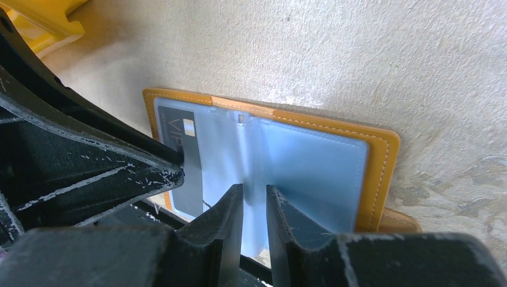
* **distance from fingertips to the grey credit card @ (176, 125):** 6.9 centimeters
* **finger-to-tan-orange leather-like card holder @ (377, 218) gap:** 6.4 centimeters
